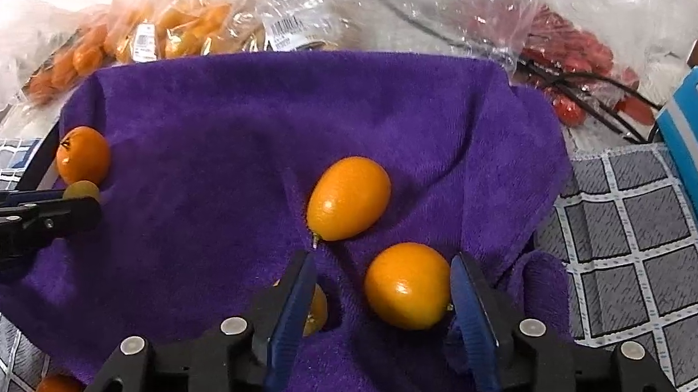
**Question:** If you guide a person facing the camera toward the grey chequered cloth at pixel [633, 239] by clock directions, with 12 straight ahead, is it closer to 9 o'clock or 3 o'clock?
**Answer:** 9 o'clock

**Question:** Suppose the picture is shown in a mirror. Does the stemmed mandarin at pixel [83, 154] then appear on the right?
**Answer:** Yes

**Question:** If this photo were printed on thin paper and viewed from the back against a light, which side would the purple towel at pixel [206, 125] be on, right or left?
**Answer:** Right

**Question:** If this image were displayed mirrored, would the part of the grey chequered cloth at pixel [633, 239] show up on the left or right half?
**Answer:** Left

